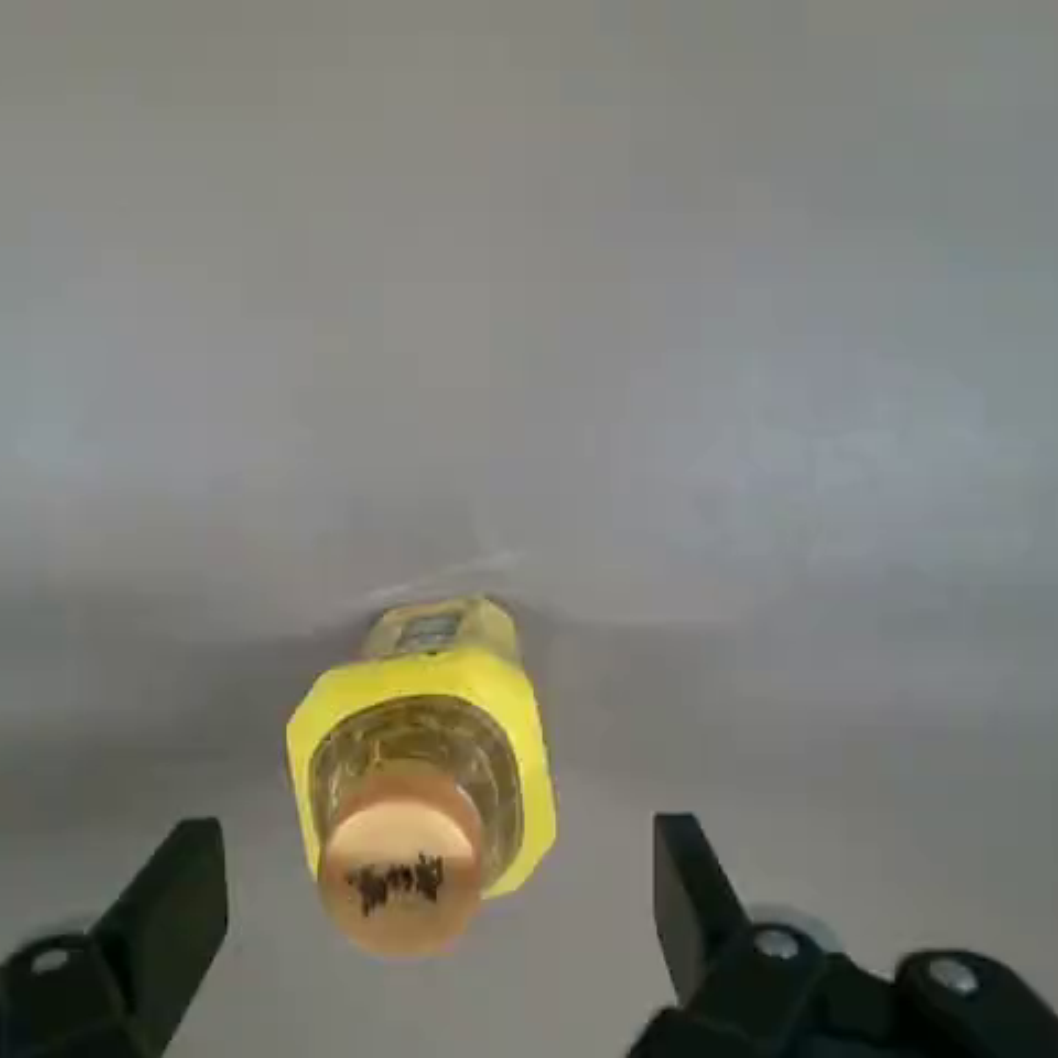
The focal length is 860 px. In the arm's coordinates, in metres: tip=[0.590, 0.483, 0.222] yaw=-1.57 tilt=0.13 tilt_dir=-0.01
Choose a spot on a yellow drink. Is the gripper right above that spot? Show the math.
Yellow drink: pixel (419, 761)
Going straight down, the gripper lands at: (445, 831)
Error right in the picture ~ -0.005 m
Error up in the picture ~ 0.013 m
Picture right, in the arm's axes = (cos(yaw), sin(yaw)) = (cos(-1.57), sin(-1.57)) = (0.001, -1.000)
Picture up, in the arm's axes = (-sin(yaw), cos(yaw)) = (1.000, 0.001)
Move = error right * picture right + error up * picture up = -0.005 * (0.001, -1.000) + 0.013 * (1.000, 0.001) = (0.013, 0.005) m
New position = tip + move = (0.590, 0.483) + (0.013, 0.005) = (0.603, 0.488) m
Length of the move = sqrt(0.013**2 + 0.005**2) = 0.014 m
Lined up (within 0.02 m)? 0.014 < 0.02, so yes
